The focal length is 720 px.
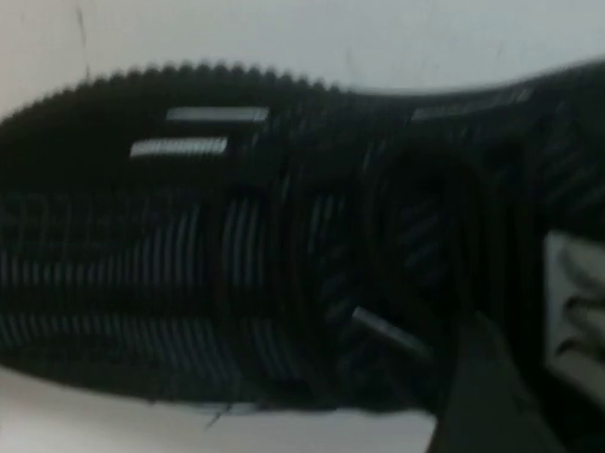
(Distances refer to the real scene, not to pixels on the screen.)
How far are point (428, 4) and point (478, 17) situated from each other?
15 mm

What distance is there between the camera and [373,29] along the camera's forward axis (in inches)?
8.44

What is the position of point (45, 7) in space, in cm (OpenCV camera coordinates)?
(-7.6, -6.5, 21.8)

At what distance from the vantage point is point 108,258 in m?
0.185

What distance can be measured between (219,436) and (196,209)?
103 millimetres

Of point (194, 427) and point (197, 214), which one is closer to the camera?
point (197, 214)

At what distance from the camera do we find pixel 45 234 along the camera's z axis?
0.189m

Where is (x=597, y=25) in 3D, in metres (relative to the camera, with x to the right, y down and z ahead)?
(0.086, -0.059, 0.210)

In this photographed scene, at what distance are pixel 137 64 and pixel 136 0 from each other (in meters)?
0.018

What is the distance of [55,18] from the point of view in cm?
21.9

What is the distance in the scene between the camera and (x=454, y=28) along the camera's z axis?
213 mm

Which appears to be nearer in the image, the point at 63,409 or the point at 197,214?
the point at 197,214

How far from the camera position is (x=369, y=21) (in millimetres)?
214

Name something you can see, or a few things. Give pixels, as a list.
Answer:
- black shoe (251, 254)

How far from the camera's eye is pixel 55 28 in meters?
0.219

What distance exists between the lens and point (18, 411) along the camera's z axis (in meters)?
0.249
